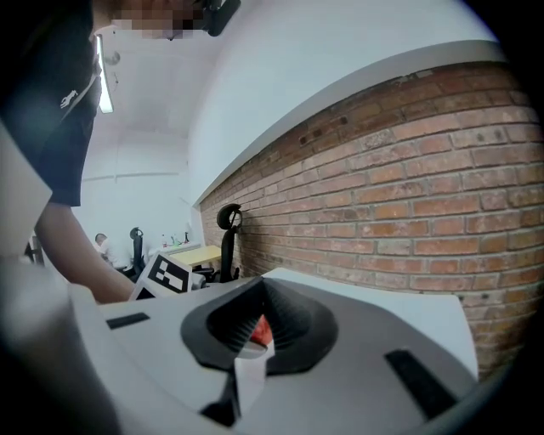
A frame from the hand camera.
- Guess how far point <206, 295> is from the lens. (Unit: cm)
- ~7.2 cm
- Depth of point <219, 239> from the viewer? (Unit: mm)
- ~1352 mm
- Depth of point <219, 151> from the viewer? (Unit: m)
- ~0.830 m
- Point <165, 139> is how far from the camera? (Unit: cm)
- ~173.0 cm
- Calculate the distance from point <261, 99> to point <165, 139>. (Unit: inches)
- ~94.9 in
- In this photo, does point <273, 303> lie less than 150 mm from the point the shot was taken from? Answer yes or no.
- yes
